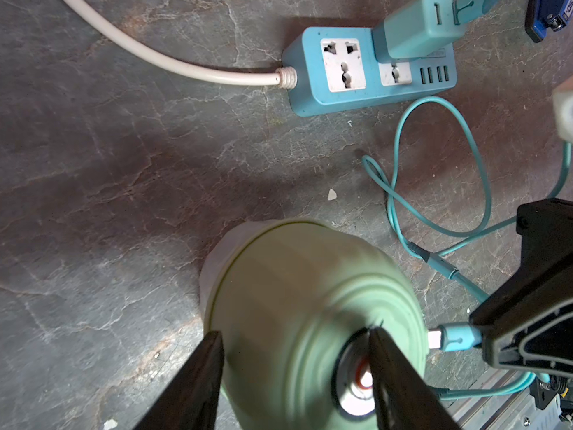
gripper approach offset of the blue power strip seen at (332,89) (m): 0.135
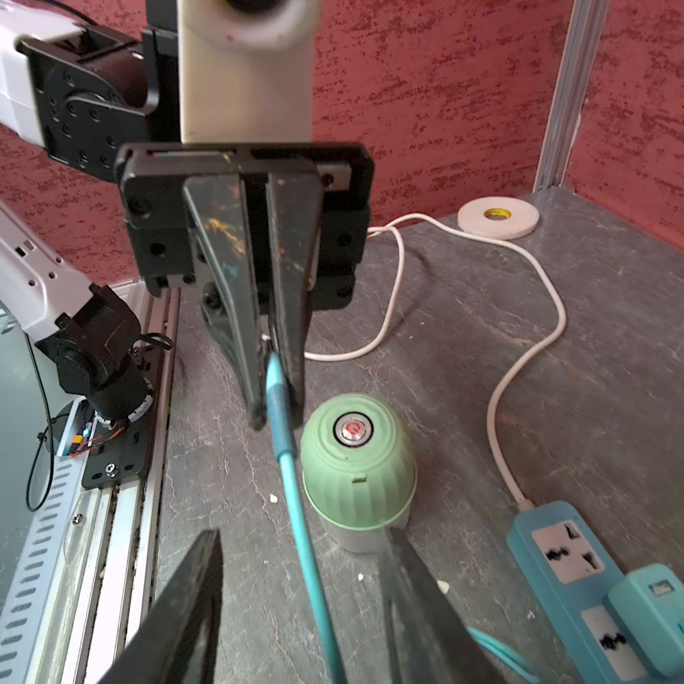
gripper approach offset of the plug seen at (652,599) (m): 0.068
